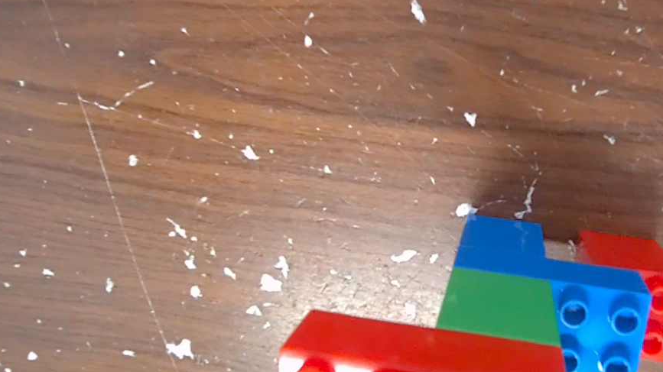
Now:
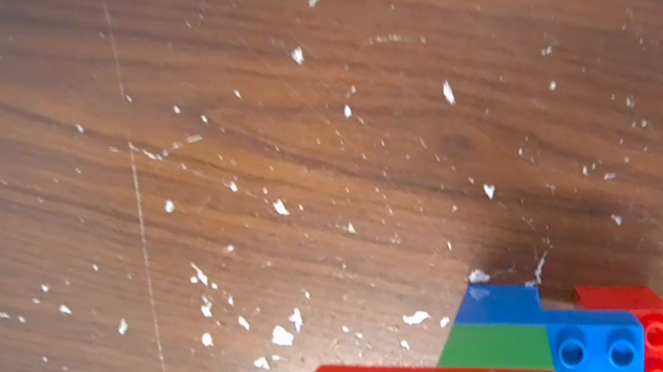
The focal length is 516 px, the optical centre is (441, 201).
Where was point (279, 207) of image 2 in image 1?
[248, 152]
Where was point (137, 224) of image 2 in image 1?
[102, 181]
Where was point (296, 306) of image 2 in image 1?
[280, 253]
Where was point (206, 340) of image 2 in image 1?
[194, 292]
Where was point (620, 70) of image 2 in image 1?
out of view
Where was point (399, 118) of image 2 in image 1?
[366, 45]
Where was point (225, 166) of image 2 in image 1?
[185, 113]
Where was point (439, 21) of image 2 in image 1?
out of view
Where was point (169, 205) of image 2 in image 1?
[132, 158]
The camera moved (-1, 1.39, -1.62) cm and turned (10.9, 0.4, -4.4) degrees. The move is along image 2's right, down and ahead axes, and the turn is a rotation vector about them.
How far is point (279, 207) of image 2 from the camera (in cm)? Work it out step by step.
In image 1: (248, 152)
Lens distortion: small
With the camera's turn undone = (248, 152) rotated by (-10.9, -0.4, 4.4) degrees = (245, 236)
Parallax in x = 245 - 279 = -34 px
Pixels from centre = 245 - 441 = -196 px
Depth = (focal length * move right - pixels from centre * move ahead) / parallax = (516 * (-1) - (-196) * (-1.62)) / (-34) = (-516 - 317.52) / (-34) = -833.52 / (-34) = 24.5 cm
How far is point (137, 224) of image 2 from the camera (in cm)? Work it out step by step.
In image 1: (102, 181)
Lens distortion: small
With the camera's turn undone = (102, 181) rotated by (-10.9, -0.4, 4.4) degrees = (94, 253)
Parallax in x = 94 - 137 = -43 px
Pixels from centre = 94 - 441 = -347 px
Depth = (focal length * move right - pixels from centre * move ahead) / parallax = (516 * (-1) - (-347) * (-1.62)) / (-43) = (-516 - 562.14) / (-43) = -1078.14 / (-43) = 25.1 cm
